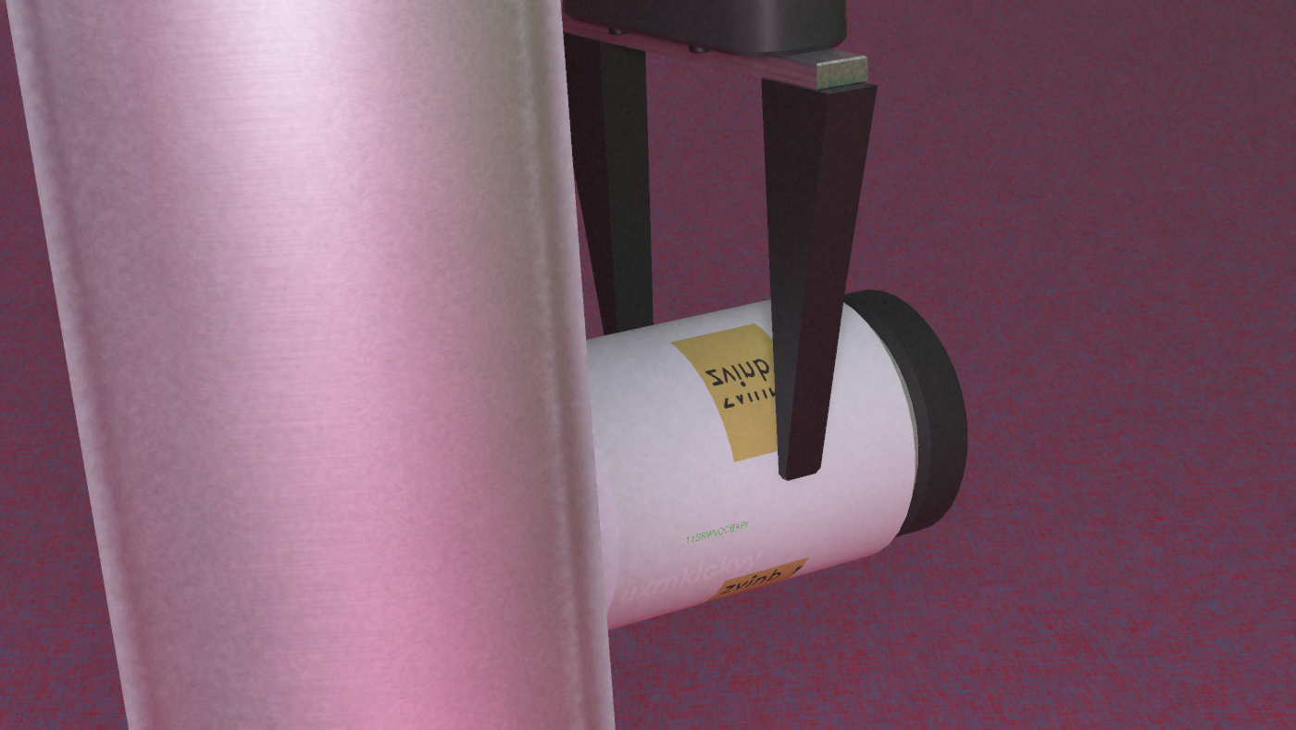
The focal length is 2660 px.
true distance the jar at (720, 461) to pixel (629, 592) (centimeters)	3.6
true distance pixel (907, 480) to pixel (444, 434) (centimeters)	37.8
true distance pixel (392, 296) to pixel (347, 421) (centimeters)	1.3
